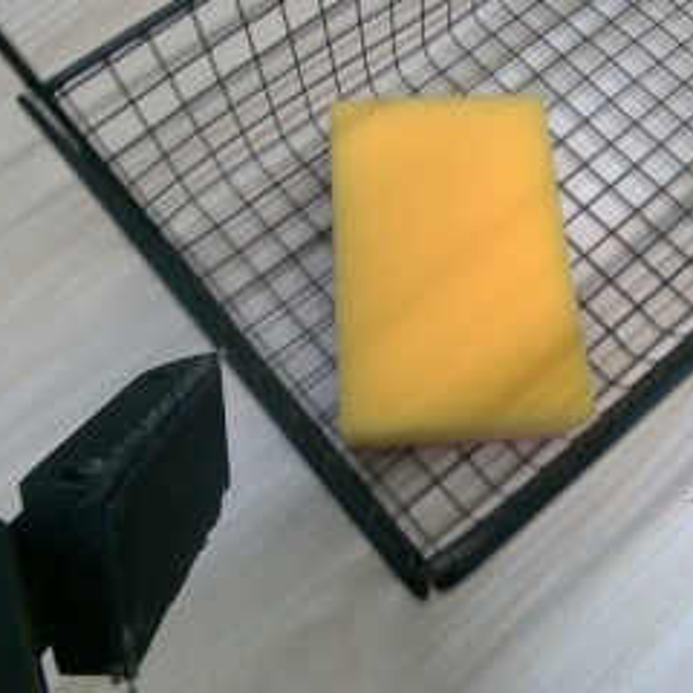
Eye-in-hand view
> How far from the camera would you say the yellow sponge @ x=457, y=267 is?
6.9 in.
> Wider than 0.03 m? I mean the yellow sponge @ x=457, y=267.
Yes.
